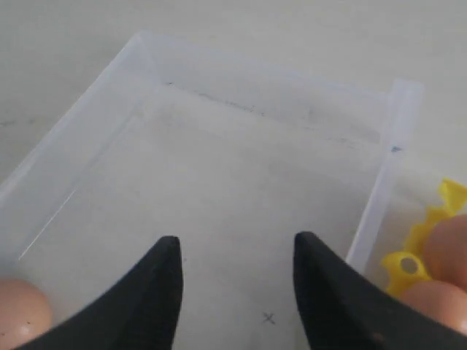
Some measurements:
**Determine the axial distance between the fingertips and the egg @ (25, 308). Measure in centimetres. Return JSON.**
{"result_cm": 10}

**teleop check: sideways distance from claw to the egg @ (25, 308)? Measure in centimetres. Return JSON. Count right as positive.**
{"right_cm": -14}

